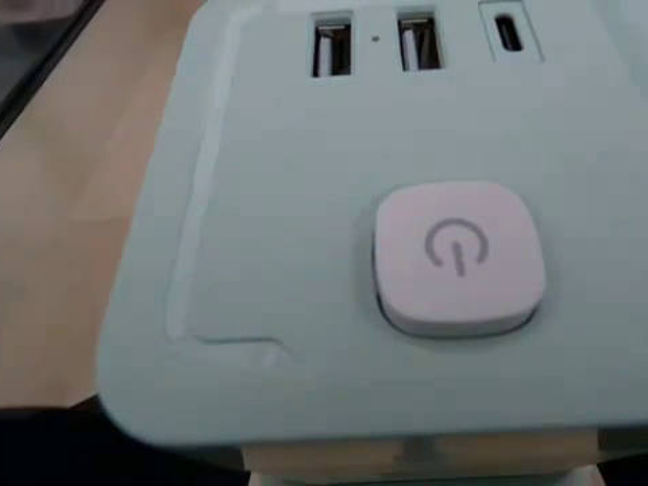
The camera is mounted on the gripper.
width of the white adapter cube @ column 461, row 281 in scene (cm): 2.0
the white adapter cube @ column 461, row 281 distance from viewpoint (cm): 5.2
